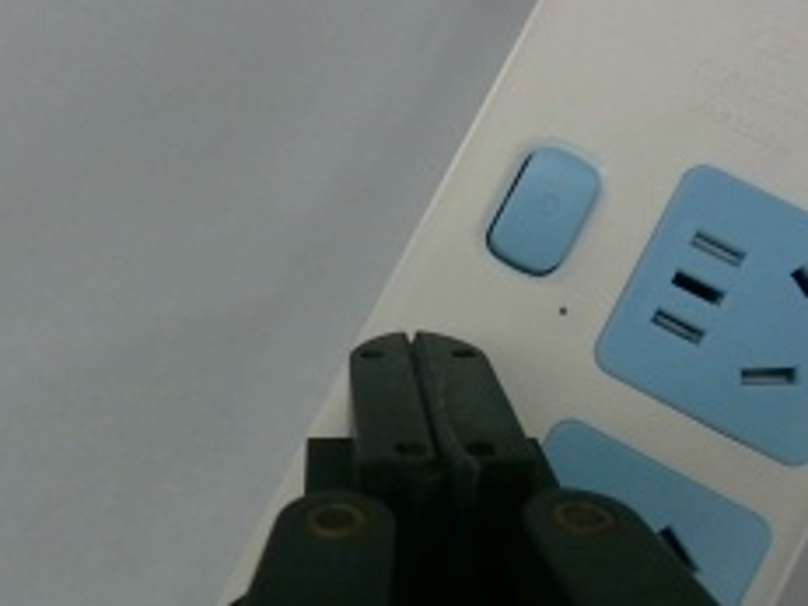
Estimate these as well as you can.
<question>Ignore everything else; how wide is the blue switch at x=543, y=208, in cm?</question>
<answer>1.1 centimeters</answer>
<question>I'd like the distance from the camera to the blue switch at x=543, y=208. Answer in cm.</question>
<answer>11.2 centimeters</answer>
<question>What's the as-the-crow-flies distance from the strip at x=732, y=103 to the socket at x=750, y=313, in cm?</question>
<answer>3.1 centimeters</answer>
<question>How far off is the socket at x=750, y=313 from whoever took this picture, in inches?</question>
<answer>4.3 inches</answer>
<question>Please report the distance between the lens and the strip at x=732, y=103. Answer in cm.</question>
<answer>11.1 centimeters</answer>
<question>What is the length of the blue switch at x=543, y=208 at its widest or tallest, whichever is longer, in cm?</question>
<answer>1.9 centimeters</answer>
